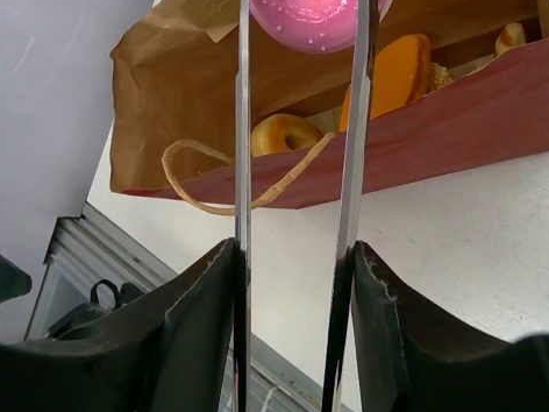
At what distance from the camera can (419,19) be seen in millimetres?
383

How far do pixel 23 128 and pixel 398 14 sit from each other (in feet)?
2.046

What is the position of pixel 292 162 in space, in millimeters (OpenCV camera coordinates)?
(12, -28, 291)

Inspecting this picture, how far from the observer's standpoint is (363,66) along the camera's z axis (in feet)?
0.433

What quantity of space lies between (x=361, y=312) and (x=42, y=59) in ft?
2.502

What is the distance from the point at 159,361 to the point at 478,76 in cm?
20.8

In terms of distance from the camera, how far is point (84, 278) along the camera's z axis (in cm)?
84.0

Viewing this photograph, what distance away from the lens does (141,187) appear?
1.206 feet

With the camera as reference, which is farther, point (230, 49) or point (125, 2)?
point (125, 2)

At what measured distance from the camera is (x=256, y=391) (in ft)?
2.001

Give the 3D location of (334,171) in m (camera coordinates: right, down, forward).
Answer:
(0.047, -0.027, 0.351)

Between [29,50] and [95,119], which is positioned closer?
[29,50]

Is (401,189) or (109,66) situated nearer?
(401,189)

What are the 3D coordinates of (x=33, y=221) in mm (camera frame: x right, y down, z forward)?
(-421, 27, 835)

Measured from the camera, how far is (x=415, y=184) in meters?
0.493

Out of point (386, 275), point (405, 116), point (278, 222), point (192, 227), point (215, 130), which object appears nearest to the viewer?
point (386, 275)

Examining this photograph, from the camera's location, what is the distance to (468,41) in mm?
407

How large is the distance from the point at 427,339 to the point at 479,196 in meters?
0.427

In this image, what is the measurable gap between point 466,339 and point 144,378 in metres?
0.049

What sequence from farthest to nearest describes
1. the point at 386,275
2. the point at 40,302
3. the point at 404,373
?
the point at 40,302 > the point at 386,275 > the point at 404,373

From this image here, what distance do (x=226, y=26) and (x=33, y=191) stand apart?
23.28 inches

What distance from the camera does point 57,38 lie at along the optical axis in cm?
72.9

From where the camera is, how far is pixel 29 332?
925 mm
